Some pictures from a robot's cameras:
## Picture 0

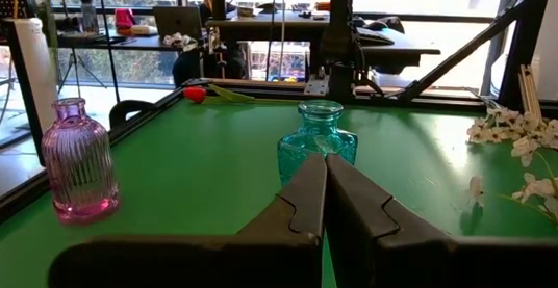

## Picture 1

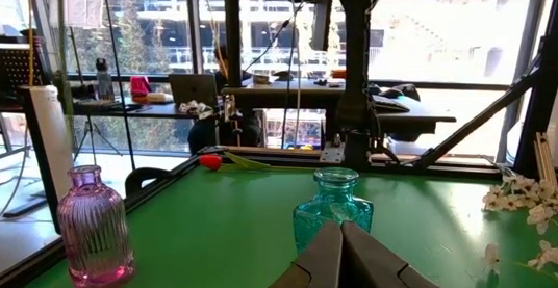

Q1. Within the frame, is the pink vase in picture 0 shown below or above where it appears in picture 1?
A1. Above.

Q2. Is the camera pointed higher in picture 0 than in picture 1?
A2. No.

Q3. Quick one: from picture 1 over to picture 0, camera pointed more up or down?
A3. Down.

